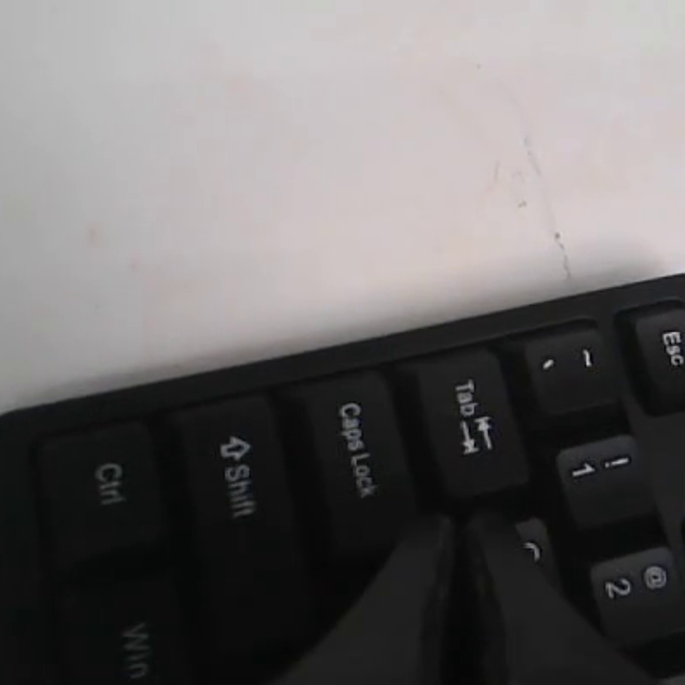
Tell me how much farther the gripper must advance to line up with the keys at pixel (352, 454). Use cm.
~2.1 cm
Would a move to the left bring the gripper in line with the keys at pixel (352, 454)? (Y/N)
Y
